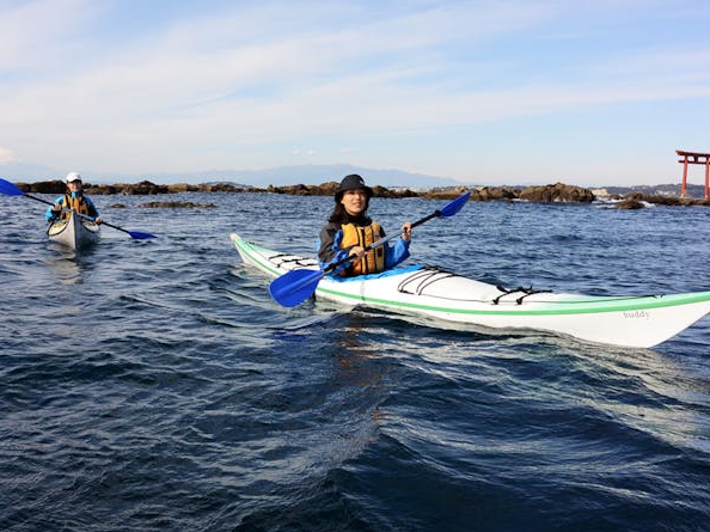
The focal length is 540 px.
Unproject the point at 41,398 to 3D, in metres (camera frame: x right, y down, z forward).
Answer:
(-2.31, 0.98, 3.99)

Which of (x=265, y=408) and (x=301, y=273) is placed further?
(x=301, y=273)

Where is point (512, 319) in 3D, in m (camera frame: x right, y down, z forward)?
(1.70, 0.58, 5.81)

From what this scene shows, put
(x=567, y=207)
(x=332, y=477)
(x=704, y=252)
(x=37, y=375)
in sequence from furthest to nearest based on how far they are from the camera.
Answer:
(x=567, y=207)
(x=704, y=252)
(x=37, y=375)
(x=332, y=477)

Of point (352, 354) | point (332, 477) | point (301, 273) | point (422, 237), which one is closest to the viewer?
point (332, 477)

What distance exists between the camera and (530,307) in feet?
18.7

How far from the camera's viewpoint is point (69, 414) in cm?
373

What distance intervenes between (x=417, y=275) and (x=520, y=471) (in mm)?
3904

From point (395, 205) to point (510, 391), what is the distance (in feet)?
116

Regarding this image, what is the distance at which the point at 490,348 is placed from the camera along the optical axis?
17.7 feet

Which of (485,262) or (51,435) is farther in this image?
(485,262)

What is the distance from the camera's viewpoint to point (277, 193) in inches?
2098

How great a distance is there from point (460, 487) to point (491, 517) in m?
0.28

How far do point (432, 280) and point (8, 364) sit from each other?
446 centimetres

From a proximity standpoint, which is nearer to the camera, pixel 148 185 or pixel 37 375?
pixel 37 375

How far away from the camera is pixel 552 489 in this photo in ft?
9.44

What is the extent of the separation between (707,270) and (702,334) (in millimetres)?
6292

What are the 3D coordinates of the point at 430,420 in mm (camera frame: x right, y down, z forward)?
(542, 1100, 3839)

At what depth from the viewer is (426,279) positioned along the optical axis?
671cm

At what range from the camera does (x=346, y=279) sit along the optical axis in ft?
24.0

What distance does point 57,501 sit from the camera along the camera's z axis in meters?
2.68

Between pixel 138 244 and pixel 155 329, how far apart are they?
8294 mm

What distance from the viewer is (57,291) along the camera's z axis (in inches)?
306
